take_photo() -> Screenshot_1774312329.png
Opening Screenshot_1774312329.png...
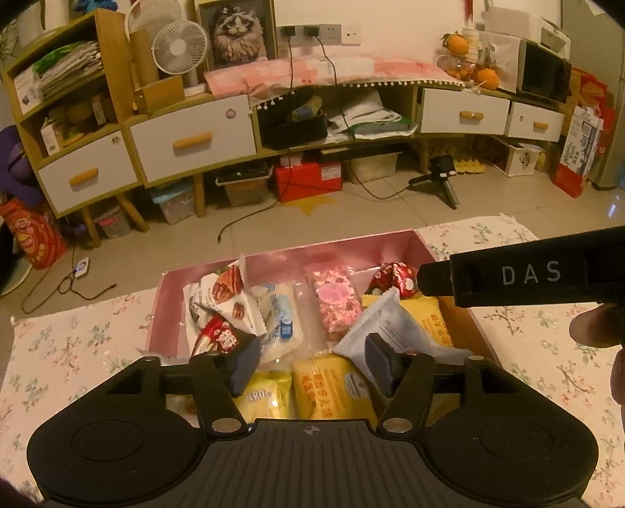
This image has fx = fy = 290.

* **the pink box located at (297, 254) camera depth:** 270 millimeters.
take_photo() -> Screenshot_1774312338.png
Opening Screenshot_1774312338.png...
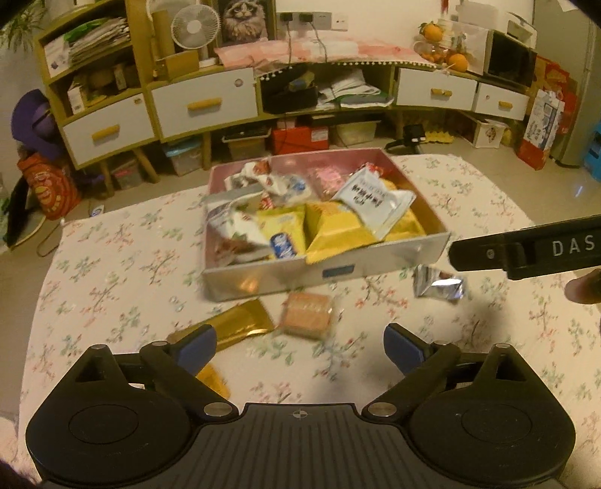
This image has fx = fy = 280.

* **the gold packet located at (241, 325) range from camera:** 247 millimeters.
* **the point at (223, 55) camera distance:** 767 millimeters.
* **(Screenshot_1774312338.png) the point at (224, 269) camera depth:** 240 millimeters.
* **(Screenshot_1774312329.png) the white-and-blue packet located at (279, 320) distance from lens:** 207 millimeters.
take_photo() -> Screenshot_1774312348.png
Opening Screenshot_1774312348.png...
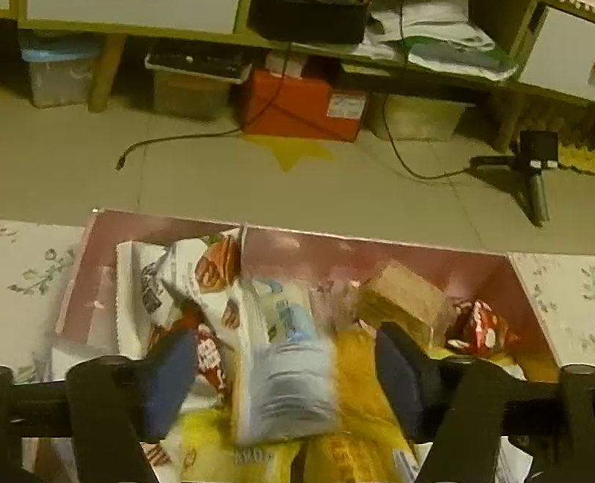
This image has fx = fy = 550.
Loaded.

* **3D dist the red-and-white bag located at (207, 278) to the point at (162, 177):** 672 millimeters.
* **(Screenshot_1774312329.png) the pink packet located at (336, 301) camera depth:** 231 millimeters.
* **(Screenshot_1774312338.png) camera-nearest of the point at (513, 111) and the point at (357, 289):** The point at (357, 289).
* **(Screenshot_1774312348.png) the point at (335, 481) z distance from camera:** 194 millimeters.
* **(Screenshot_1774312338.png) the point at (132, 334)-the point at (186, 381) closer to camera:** The point at (186, 381).
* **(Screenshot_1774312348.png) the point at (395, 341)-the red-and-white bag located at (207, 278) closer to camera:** The point at (395, 341).
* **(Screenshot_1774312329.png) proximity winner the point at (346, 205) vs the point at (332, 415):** The point at (332, 415).
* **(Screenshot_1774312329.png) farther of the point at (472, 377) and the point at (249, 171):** The point at (249, 171).
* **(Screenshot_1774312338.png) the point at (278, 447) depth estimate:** 48 millimeters.
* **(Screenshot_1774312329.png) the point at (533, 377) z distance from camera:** 196 millimeters.
